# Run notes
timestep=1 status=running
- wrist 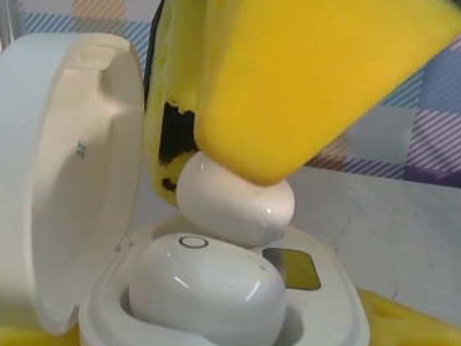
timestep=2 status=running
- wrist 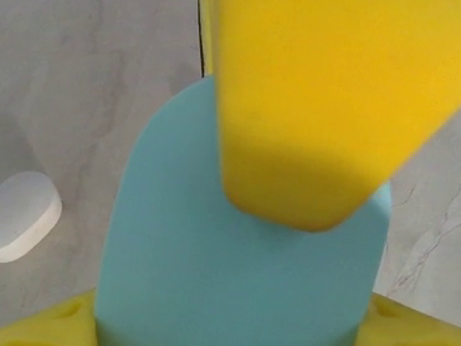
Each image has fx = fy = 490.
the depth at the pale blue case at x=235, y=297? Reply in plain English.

The depth is 2.8in.

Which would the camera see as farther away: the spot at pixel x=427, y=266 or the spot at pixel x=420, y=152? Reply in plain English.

Probably the spot at pixel x=420, y=152.

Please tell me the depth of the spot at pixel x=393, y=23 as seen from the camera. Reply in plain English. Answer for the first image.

It's about 2.5in away.

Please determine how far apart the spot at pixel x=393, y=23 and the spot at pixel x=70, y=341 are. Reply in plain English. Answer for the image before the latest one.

Looks like 2.4in.

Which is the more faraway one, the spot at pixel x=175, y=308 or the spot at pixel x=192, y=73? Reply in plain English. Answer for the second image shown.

That would be the spot at pixel x=192, y=73.

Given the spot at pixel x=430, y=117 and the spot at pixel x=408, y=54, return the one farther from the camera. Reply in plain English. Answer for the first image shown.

The farther one is the spot at pixel x=430, y=117.

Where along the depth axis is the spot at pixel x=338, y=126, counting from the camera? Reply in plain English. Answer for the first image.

2.7in.

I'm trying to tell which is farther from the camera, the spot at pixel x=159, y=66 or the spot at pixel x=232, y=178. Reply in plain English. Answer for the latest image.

The spot at pixel x=159, y=66 is more distant.

